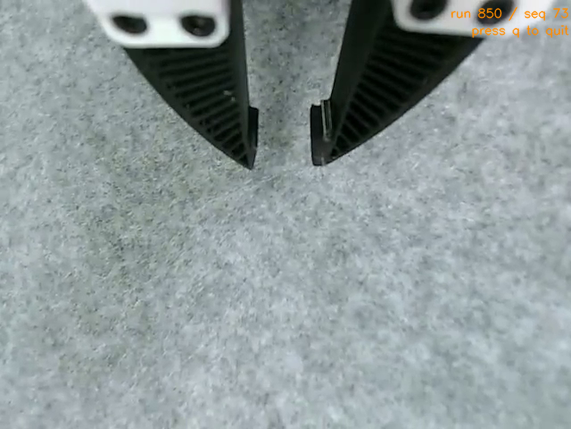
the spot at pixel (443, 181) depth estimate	15cm
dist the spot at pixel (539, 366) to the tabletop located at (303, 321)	8cm
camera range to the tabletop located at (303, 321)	14cm
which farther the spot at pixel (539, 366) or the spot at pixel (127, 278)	the spot at pixel (127, 278)
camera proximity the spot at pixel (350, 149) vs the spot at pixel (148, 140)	the spot at pixel (350, 149)
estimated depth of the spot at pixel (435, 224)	14cm
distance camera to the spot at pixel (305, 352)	14cm
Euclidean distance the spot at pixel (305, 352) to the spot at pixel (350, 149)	7cm
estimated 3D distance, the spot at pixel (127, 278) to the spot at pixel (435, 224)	12cm
